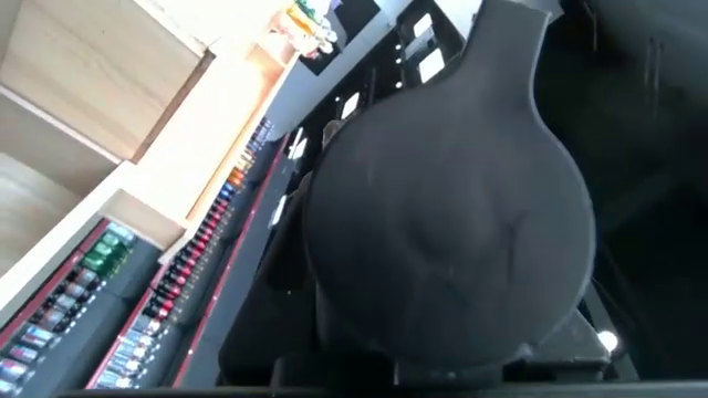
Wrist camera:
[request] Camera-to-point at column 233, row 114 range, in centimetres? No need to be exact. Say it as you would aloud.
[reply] one hundred twenty-two centimetres
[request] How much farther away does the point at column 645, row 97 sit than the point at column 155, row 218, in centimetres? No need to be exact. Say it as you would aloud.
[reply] three hundred one centimetres
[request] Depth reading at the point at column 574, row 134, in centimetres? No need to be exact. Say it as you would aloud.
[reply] four hundred twenty-eight centimetres
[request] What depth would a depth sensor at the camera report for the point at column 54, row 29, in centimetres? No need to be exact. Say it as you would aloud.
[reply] fifty-seven centimetres
